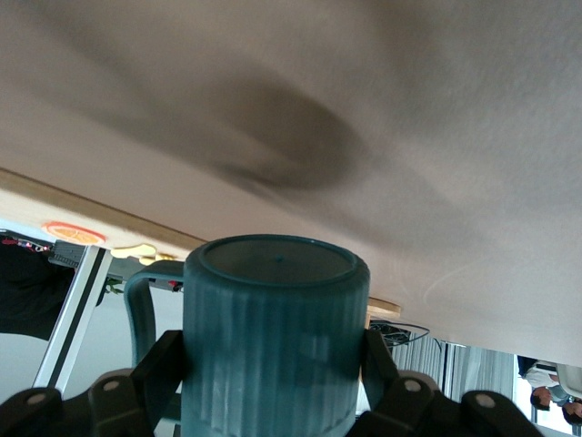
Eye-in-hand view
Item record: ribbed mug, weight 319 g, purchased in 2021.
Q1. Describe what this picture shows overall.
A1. The view appears upside down, with a pale tabletop filling the upper part of the picture and a teal ribbed mug in the lower middle between two dark gripper fingers. Behind it are the table's edge, a round orange piece, a yellow item, some cables and a metal post. People can be seen far off at the lower right.

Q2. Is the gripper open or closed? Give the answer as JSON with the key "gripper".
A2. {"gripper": "open"}

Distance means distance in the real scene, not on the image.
Q3. Please give distance of the point at column 558, row 262 from the point at column 560, row 59.
A3. 6.3 in.

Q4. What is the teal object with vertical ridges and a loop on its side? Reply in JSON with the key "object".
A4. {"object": "mug"}

Q5. Depth-wise, how much farther is the point at column 432, row 248 than the point at column 359, row 299?
A5. 3.6 in.

Q6. Which is closer to the camera if you compare the cup located at column 273, row 318 and the point at column 281, row 56?
A6. The point at column 281, row 56.

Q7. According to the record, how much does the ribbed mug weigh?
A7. 319 g

Q8. What's the length of the vector from the cup located at column 273, row 318 to the point at column 281, row 56?
A8. 3.0 in.

